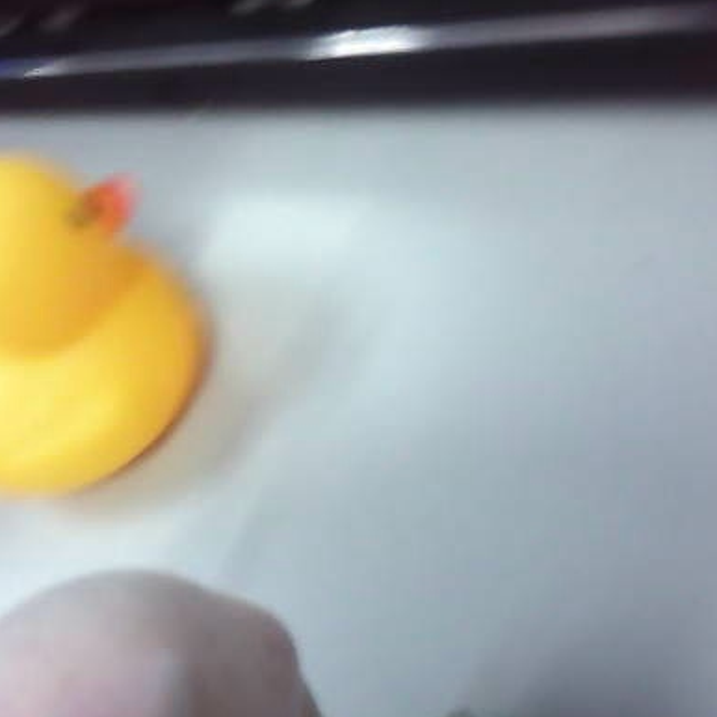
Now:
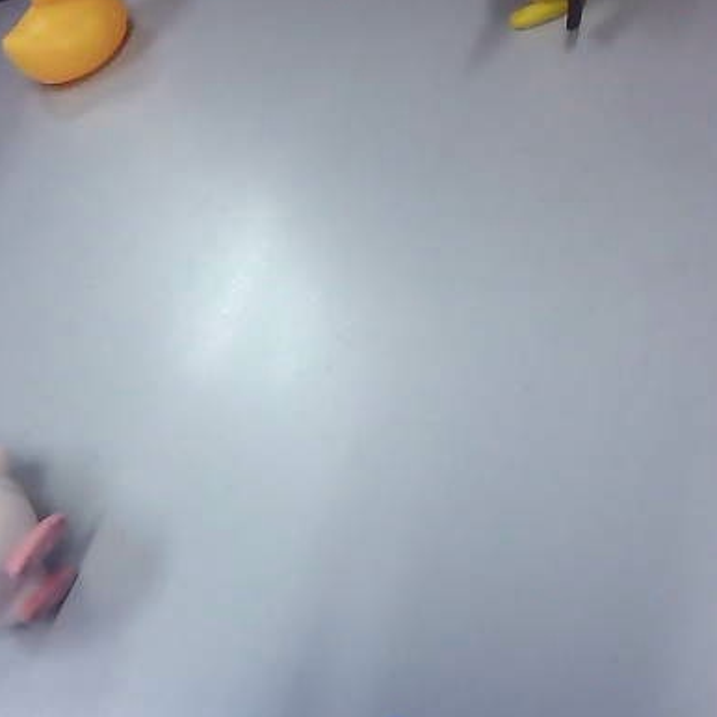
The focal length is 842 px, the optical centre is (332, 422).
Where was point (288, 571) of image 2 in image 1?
out of view
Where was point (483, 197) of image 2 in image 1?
out of view
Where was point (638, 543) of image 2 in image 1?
out of view
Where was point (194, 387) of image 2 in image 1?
out of view
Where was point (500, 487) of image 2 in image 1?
out of view
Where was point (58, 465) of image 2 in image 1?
out of view
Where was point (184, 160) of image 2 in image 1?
out of view
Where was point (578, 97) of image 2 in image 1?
out of view
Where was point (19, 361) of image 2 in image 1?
out of view
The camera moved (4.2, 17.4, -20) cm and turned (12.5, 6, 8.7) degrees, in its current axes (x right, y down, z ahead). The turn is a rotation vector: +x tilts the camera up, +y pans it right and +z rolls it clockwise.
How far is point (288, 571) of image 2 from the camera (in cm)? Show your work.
In image 1: out of view, so can't triangulate
Depth by eye: about 18.8 cm
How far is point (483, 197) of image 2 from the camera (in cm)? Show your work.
In image 1: out of view, so can't triangulate
Depth by eye: about 22.5 cm
